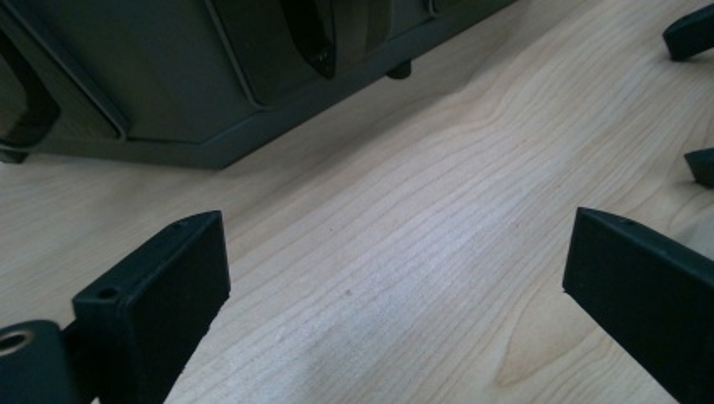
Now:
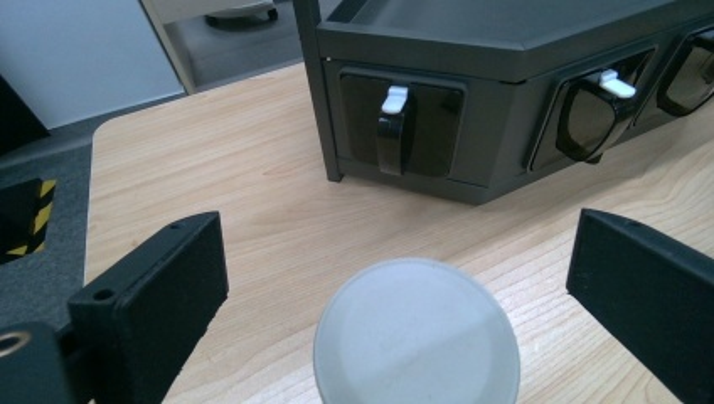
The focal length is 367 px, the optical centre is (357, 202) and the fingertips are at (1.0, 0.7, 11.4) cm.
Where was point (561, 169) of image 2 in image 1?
[352, 93]
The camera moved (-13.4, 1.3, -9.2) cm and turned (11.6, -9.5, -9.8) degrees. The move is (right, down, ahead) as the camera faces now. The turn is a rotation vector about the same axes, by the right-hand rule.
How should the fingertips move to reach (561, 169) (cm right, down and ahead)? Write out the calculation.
Match in image 1: (352, 93)
Lens distortion: small
Corrected for the turn = (352, 93) rotated by (-11.6, 9.5, 9.8) degrees = (424, 175)
Disparity in x = 424 − 561 = -137 px
Pixels from centre = 424 − 357 = 67 px
Depth = (focal length × move right − pixels from centre × move ahead) / disparity = (367 × (-13.4) − 67 × (-9.2)) / (-137) = (-4917.8 − (-616.4)) / (-137) = -4301.4 / (-137) = 31.4 cm
Right of the camera ≈ 17.6 cm
Down from the camera ≈ -2.9 cm
From the fingertips = (right, down, depth) − fingertips = (17.6, -2.9, 31.4) − (1.0, 0.7, 11.4) = (16.6, -3.6, 20.0) cm
Would closing now pinch that exact spot? no
